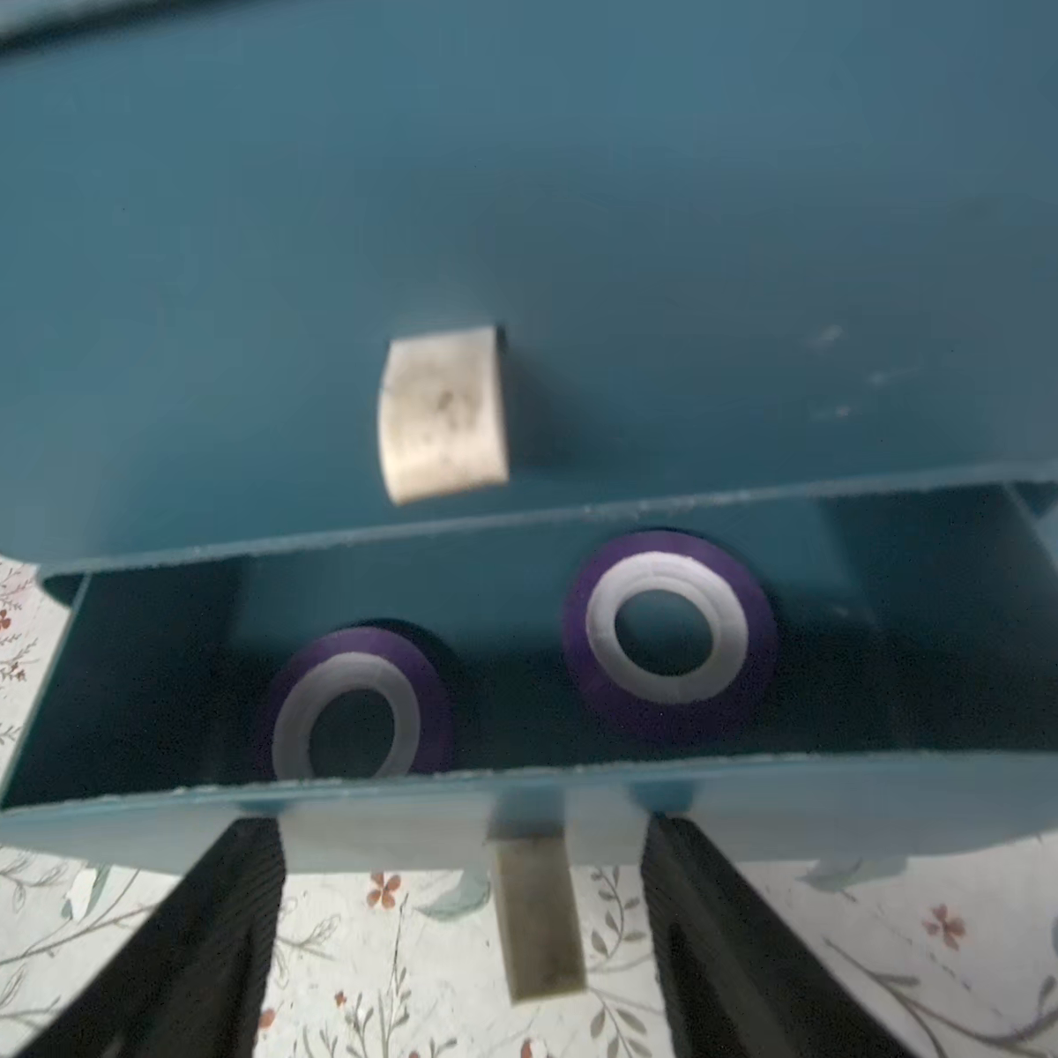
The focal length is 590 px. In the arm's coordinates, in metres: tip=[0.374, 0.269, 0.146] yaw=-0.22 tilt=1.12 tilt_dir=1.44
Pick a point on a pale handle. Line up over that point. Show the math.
Pale handle: at (535, 914)
Spot straight below the gripper: (479, 873)
Gap right in the picture ≈ 0.010 m
Gap up in the picture ≈ -0.006 m
Picture right, in the arm's axes = (cos(yaw), sin(yaw)) = (cos(-0.22), sin(-0.22)) = (0.976, -0.218)
Picture up, in the arm's axes = (-sin(yaw), cos(yaw)) = (0.218, 0.976)
Move = gap right × picture right + gap up × picture up = 0.010 × (0.976, -0.218) + (-0.006) × (0.218, 0.976) = (0.008, -0.008) m
Goal = tip + move = (0.374, 0.269) + (0.008, -0.008) = (0.382, 0.261) m
Length of the move = √(0.008² + (-0.008)²) = 0.011 m
Lined up to begin with (within 0.02 m)? 0.011 < 0.02, so yes
